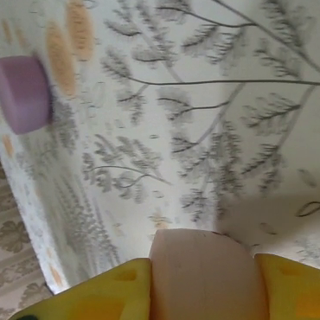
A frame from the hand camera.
Depth ordering question: the pink charging case seen at x=203, y=290 in front of point x=47, y=34 relative to the camera? Return a boolean.
true

Estimate how far from the lens point x=60, y=316 is. Use cm.
about 7 cm

Report the point-to-point distance between the pink charging case seen at x=203, y=290 and point x=248, y=137. Use cm.
about 4 cm

How far back from the lens is point x=151, y=270, in cm?
about 8 cm

Distance of point x=310, y=244 from the lens, in cm?
about 8 cm

What's the depth to point x=76, y=170, in cm?
about 24 cm

From the camera, how far is point x=248, y=137, in cm?
about 9 cm

Report the depth value at point x=124, y=252. Use cm.
about 21 cm

